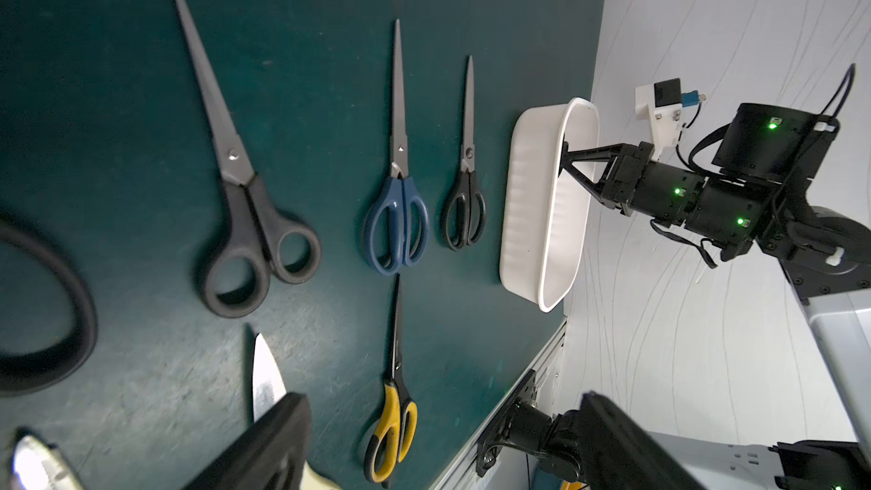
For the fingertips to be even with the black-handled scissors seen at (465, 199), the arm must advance twenty-three centimetres.
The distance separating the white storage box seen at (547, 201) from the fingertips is twenty-nine centimetres.
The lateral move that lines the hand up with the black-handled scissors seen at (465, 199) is two centimetres to the right.
